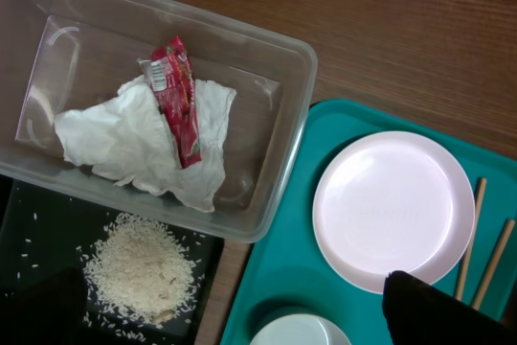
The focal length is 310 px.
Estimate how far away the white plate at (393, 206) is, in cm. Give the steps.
Real size: about 19.0 cm
Edge pixels: (313, 225), (472, 195)
Apparent size = sqrt((472 - 313)^2 + (225 - 195)^2) = 162 px
Distance from the camera = focal length * real size / apparent size = 310 * 19.0 / 162 = 36.4 cm
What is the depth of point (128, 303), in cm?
37.0
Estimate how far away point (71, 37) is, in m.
0.361
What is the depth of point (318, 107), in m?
0.358
